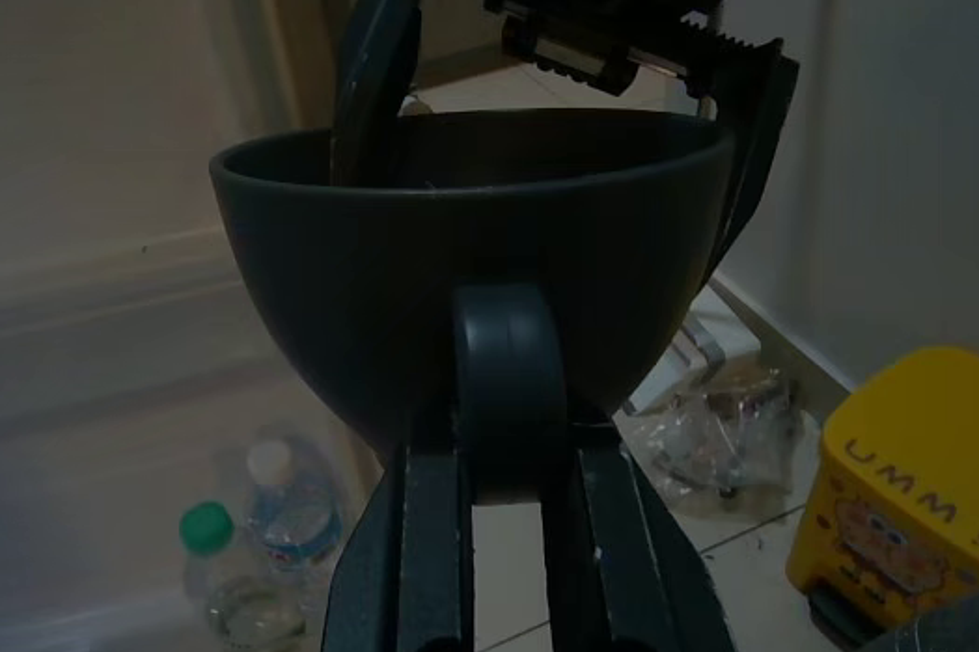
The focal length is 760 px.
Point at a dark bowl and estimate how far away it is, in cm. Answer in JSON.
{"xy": [593, 205], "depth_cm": 10.3}
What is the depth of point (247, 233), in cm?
12.4
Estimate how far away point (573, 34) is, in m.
0.187
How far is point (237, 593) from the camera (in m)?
0.475
